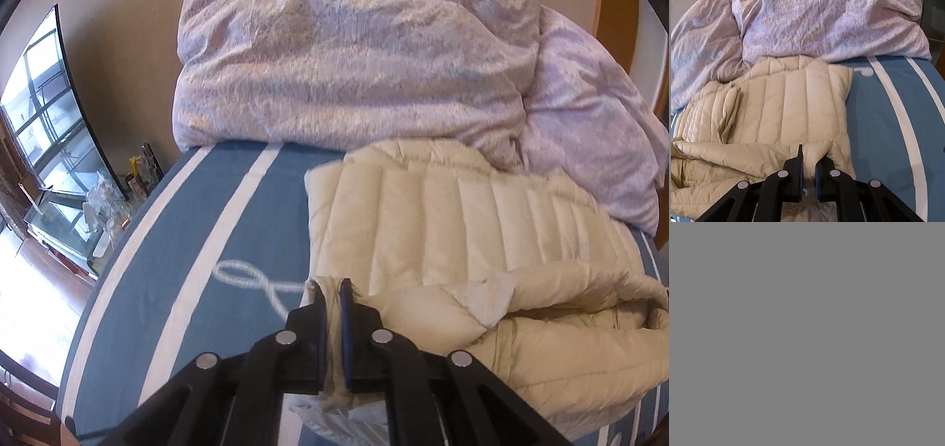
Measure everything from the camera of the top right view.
Input: Distance, point [783, 32] to the cream quilted puffer jacket at pixel [775, 104] (millimetres)?
Output: 177
Input: Distance, point [800, 169] to point [737, 196] (millimetres)?
Output: 46
Input: Distance, point [804, 6] to point [772, 87] (millimetres)?
Output: 192
